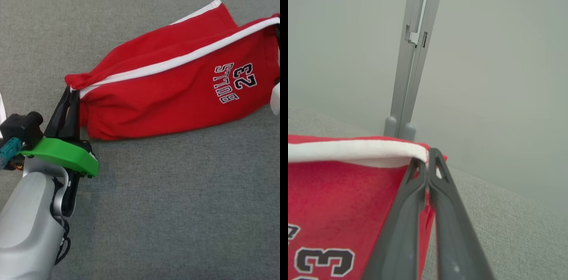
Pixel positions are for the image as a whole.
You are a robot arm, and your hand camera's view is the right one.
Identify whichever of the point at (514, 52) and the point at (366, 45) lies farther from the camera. the point at (366, 45)
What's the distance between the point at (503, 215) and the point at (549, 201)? I'd say 445 millimeters.
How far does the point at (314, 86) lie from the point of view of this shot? Maybe 650 millimeters.
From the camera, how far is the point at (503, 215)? Roughly 252 millimeters from the viewpoint.
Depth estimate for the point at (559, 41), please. Approximately 399 millimeters.
